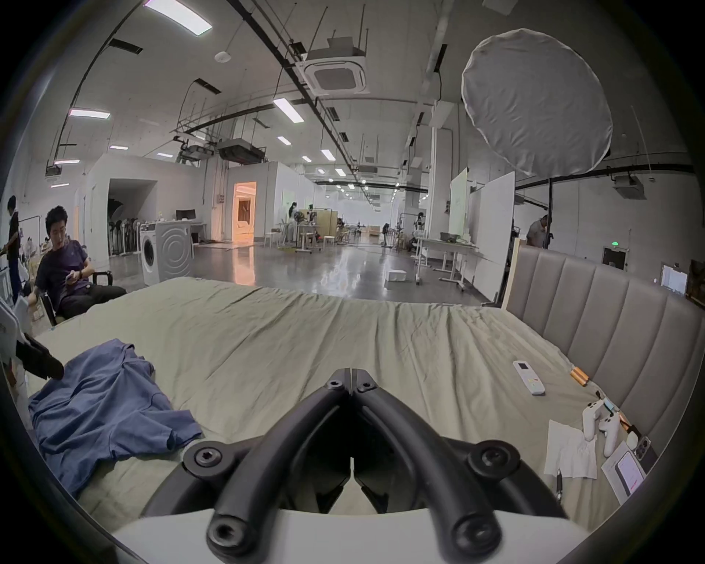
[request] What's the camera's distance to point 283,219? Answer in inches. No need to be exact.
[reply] About 278 in.
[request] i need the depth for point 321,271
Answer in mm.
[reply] About 3736 mm.
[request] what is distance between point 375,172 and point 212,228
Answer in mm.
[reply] About 6309 mm.
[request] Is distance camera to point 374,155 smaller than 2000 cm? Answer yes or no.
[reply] Yes.
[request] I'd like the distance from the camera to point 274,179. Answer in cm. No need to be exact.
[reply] About 635 cm.
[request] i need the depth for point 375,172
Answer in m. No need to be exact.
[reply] About 7.09 m.
